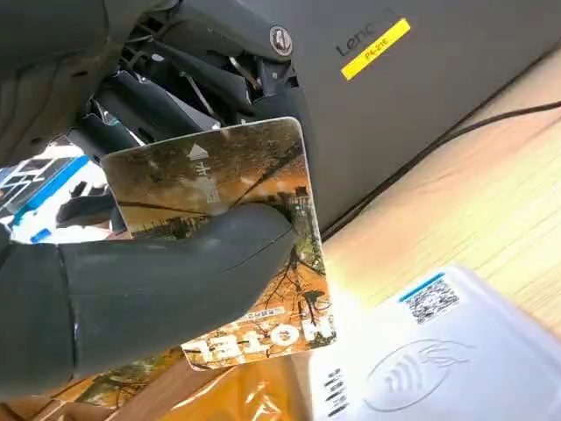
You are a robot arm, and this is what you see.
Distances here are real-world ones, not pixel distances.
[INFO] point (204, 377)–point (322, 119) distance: 26.6 cm.
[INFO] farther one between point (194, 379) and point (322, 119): Point (322, 119).
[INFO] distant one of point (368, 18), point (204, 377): Point (368, 18).
